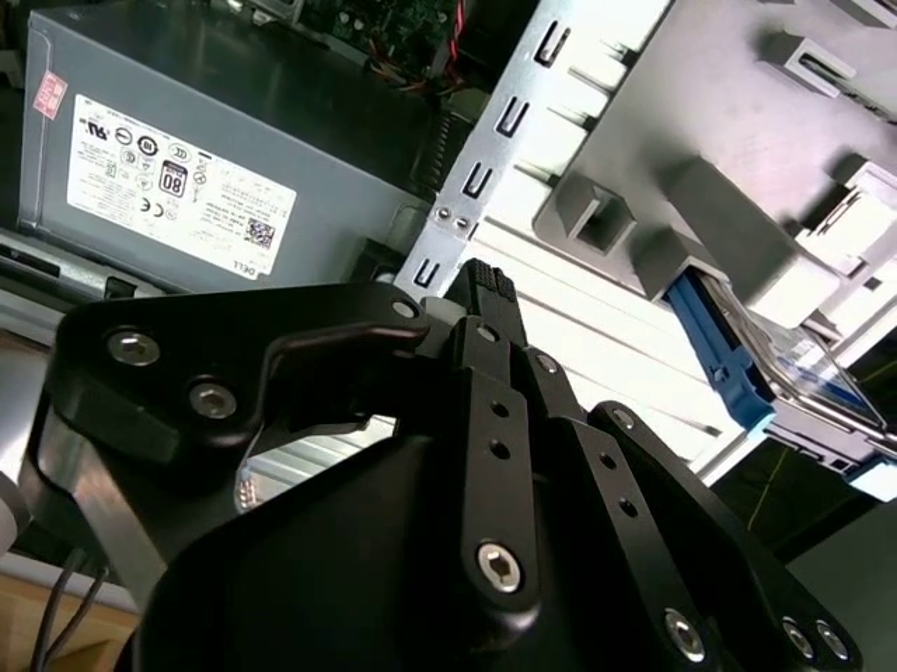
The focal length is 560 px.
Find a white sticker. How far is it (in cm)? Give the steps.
Location: (138, 178)
Endpoints: (72, 148), (282, 238)
Size in the image = sqrt((282 - 72)^2 + (238 - 148)^2) = 228 px
Physical size: about 7.7 cm
Distance = focal length * physical size / size in the image = 560 * 7.7 / 228 = 18.9 cm
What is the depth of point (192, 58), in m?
0.200
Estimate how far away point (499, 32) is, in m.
0.168
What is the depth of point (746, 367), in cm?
25.9
